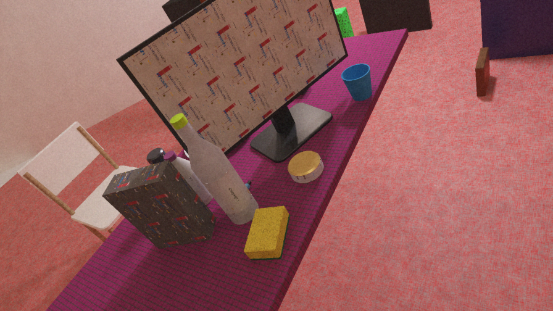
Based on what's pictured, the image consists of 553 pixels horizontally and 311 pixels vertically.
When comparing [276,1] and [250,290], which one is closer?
[250,290]

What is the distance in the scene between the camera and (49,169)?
2.018 m

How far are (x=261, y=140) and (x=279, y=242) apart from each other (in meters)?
0.393

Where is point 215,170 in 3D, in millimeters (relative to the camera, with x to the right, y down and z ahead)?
(-127, 30, 739)

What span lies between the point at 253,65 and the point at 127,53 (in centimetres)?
29.9

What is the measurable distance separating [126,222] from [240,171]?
37.2 centimetres

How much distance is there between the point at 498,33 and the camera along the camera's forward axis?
220.6 cm

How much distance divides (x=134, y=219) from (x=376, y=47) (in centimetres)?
91.8

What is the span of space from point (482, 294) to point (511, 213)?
1.343 ft

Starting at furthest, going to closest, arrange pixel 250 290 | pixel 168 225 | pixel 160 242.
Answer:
1. pixel 160 242
2. pixel 168 225
3. pixel 250 290

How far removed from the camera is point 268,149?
3.292 feet

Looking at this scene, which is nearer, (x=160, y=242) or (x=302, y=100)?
(x=160, y=242)

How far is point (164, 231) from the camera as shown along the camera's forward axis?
840 millimetres

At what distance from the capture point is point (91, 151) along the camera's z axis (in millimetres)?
2199

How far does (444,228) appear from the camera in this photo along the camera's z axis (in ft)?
5.341

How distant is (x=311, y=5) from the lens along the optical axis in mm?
927

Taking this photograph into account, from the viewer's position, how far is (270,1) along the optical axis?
0.857 metres

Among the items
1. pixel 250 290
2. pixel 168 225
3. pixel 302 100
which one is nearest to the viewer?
pixel 250 290

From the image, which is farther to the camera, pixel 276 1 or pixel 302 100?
pixel 302 100

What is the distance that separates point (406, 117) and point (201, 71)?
176.7cm

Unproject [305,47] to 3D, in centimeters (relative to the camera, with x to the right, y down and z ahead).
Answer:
(8.0, -29.4, 96.1)

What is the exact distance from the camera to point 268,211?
2.583 feet

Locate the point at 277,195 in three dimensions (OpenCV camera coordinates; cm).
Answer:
(0.2, 9.9, 86.6)
